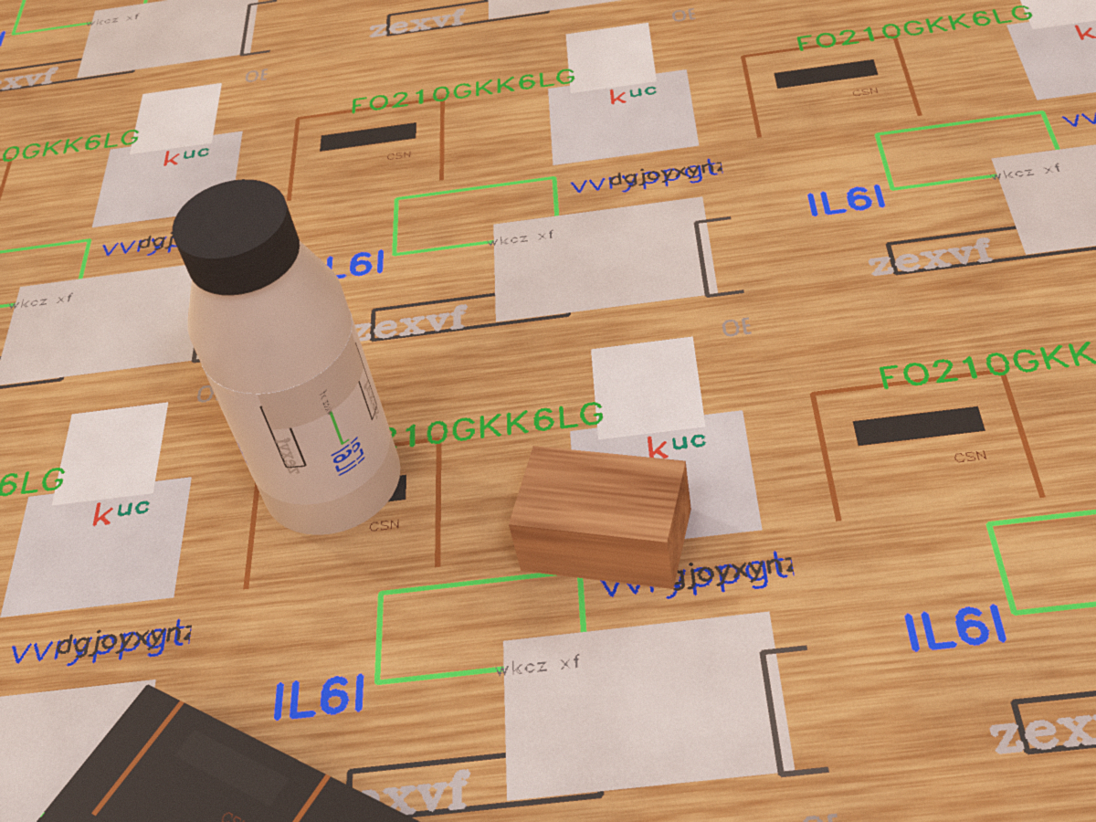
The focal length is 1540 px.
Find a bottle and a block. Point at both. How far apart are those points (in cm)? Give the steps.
Bottle: at (284, 360), depth ≈ 40.4 cm
Block: at (602, 516), depth ≈ 42.1 cm
Offset in the image plane ≈ 9.4 cm
Depth offset = 42.1 − 40.4 = 1.7 cm
Distance = √(offset in the image plane² + depth offset²) = √(9.4² + 1.7²) = 9.6 cm
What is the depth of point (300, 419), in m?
0.42
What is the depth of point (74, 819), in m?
0.38
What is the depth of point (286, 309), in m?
0.40
